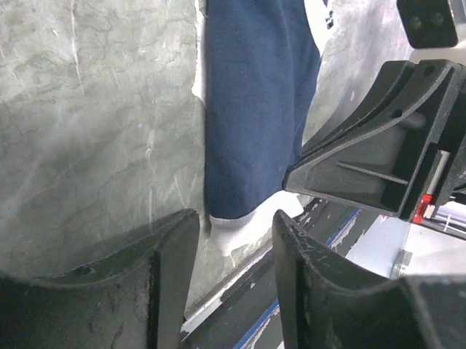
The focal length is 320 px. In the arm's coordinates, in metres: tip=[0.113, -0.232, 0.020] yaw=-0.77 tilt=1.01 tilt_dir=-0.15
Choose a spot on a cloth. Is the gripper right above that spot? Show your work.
Cloth: pixel (264, 46)
Spot straight below the gripper: (214, 206)
Error right in the image ≈ 0.027 m
Error up in the image ≈ 0.073 m
Image right, in the arm's axes = (cos(yaw), sin(yaw)) = (cos(-0.77), sin(-0.77)) = (0.718, -0.696)
Image up, in the arm's axes = (-sin(yaw), cos(yaw)) = (0.696, 0.718)
Move = error right * image right + error up * image up = 0.027 * (0.718, -0.696) + 0.073 * (0.696, 0.718) = (0.070, 0.034) m
Target = tip + move = (0.113, -0.232) + (0.070, 0.034) = (0.183, -0.198) m
Length of the move = sqrt(0.070^2 + 0.034^2) = 0.078 m
Lined up (within 0.02 m)? 0.078 >= 0.02, so no
